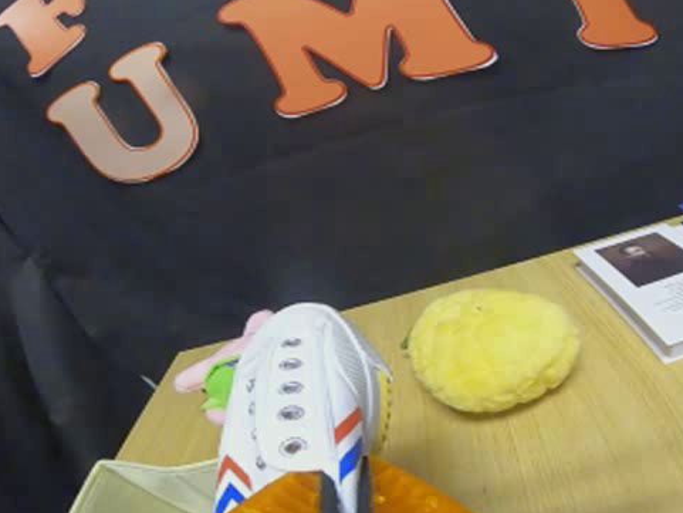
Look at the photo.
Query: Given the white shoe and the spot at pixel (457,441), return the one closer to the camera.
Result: white shoe
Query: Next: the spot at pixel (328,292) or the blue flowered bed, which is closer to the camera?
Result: not found
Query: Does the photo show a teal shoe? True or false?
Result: false
